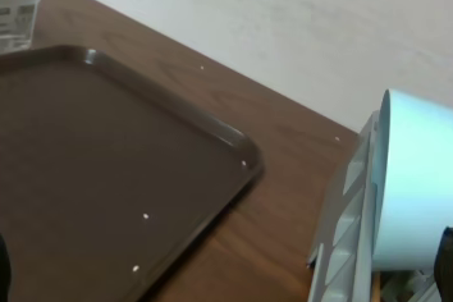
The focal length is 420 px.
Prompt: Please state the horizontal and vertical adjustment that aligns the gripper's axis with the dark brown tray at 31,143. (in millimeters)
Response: It's 176 mm left and 107 mm down in the gripper's frame.

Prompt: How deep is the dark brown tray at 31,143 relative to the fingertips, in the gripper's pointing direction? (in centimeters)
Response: The dark brown tray at 31,143 is 25.4 cm ahead.

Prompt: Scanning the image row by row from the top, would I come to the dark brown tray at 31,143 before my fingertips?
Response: Yes.

